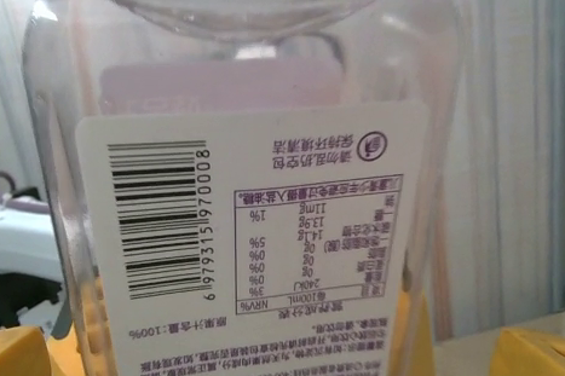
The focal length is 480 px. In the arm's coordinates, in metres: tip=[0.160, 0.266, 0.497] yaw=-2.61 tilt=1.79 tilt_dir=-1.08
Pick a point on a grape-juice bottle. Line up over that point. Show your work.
Grape-juice bottle: at (243, 25)
Where the gripper would land: (267, 350)
Offset right in the image ≈ 0.005 m, ignoring height (the point only appears left of the landing spot because of the viewpoint)
Offset up in the image ≈ -0.010 m, ignoring height (the point only appears above the landing spot because of the viewpoint)
Image right, in the arm's axes = (cos(yaw), sin(yaw)) = (cos(-2.61), sin(-2.61)) = (-0.862, -0.507)
Image up, in the arm's axes = (-sin(yaw), cos(yaw)) = (0.507, -0.862)
Move = offset right × image right + offset up × image up = 0.005 × (-0.862, -0.507) + (-0.010) × (0.507, -0.862) = (-0.009, 0.006) m
Target = tip + move = (0.160, 0.266) + (-0.009, 0.006) = (0.151, 0.272) m
Length of the move = √((-0.009)² + 0.006²) = 0.011 m
Already lined up (within 0.02 m)? 0.011 < 0.02, so yes
